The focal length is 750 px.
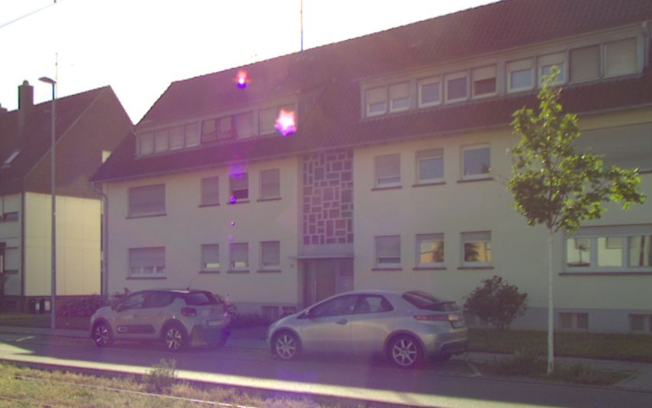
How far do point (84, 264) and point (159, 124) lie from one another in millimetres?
11759

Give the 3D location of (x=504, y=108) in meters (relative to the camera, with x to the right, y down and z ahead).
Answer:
(5.17, -2.71, 23.45)

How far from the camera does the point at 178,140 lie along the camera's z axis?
103 ft

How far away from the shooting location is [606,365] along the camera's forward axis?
48.2 ft

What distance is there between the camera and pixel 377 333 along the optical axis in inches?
557

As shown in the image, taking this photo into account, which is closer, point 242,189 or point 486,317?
point 486,317

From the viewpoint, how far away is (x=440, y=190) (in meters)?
24.4

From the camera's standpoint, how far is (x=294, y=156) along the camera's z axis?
2668 cm

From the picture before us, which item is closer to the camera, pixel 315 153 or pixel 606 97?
pixel 606 97

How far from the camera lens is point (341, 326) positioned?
14.6 m

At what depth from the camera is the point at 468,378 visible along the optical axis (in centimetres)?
1297

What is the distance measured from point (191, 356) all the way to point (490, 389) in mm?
7742

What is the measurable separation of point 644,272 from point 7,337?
1936 cm

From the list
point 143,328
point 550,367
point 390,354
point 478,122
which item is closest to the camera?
point 550,367

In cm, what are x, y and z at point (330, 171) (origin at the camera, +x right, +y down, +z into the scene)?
(10, -112, 2711)

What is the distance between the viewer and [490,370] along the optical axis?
547 inches

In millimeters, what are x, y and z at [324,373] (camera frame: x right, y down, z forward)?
(-46, 3039, 13776)

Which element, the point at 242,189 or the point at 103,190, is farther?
the point at 103,190

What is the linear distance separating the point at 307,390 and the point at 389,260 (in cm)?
1453

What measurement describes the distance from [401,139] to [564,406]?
50.6 ft

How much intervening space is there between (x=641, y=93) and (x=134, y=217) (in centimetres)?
2016

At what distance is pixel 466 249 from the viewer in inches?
945

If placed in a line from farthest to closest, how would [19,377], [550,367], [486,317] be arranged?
[486,317], [550,367], [19,377]
